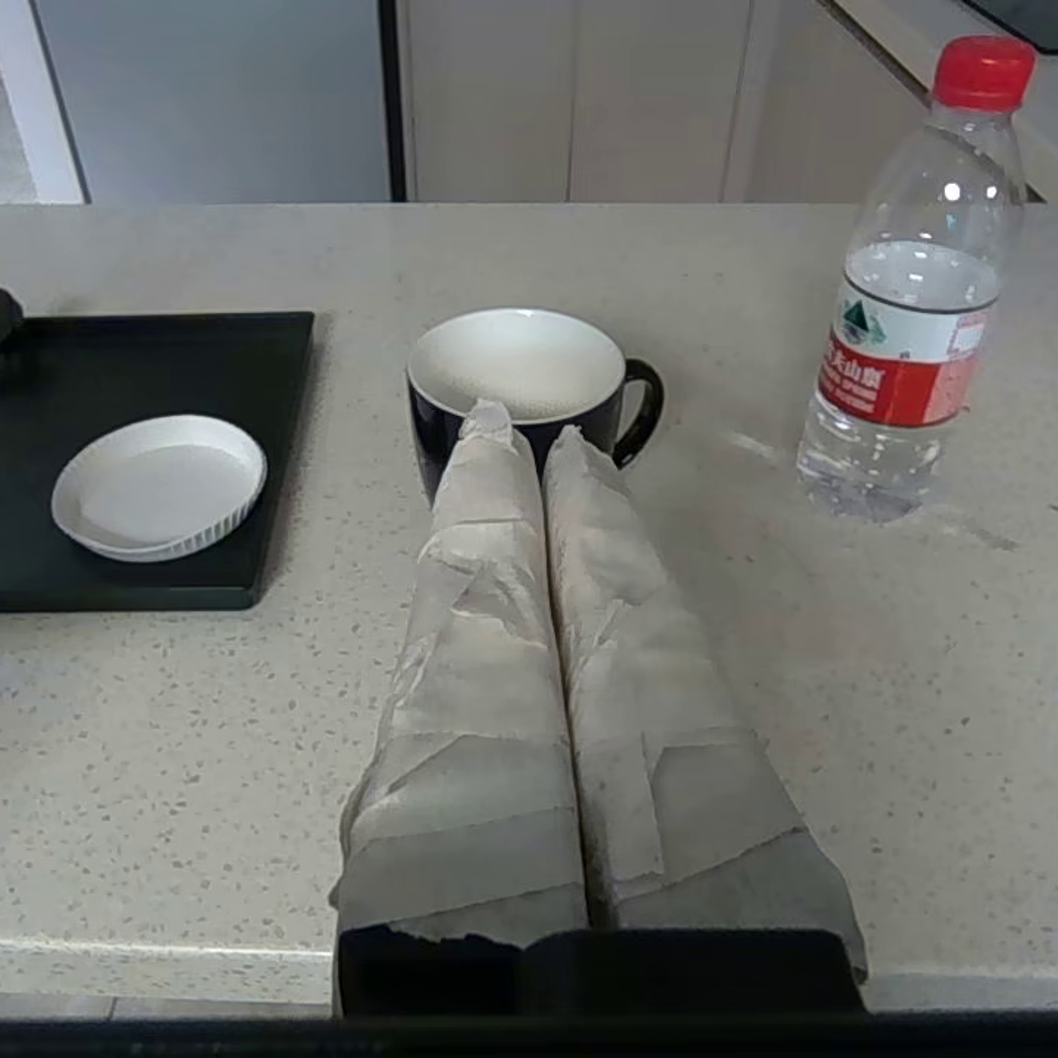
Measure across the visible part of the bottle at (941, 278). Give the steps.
Actual span ≈ 6.1 cm
Edge pixels: (848, 249), (995, 296)
Span in pixels = sqrt((995 - 848)^2 + (296 - 249)^2) = 154 px
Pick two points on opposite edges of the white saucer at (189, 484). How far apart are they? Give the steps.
Actual span ≈ 10.2 cm
Edge pixels: (52, 507), (265, 472)
Span in pixels = sqrt((265 - 52)^2 + (507 - 472)^2) = 216 px
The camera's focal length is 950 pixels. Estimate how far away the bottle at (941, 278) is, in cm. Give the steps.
Depth = focal length * actual span / span in pixels = 950 * 6.1 / 154 = 37.6 cm
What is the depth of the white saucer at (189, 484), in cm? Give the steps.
Depth = focal length * actual span / span in pixels = 950 * 10.2 / 216 = 44.9 cm
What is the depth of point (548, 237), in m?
0.665
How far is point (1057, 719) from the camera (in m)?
0.369
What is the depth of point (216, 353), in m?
0.566
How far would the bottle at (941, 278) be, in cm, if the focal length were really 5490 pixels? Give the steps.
Depth = focal length * actual span / span in pixels = 5490 * 6.1 / 154 = 217.5 cm
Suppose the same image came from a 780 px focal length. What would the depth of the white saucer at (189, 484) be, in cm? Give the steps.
Depth = focal length * actual span / span in pixels = 780 * 10.2 / 216 = 36.8 cm
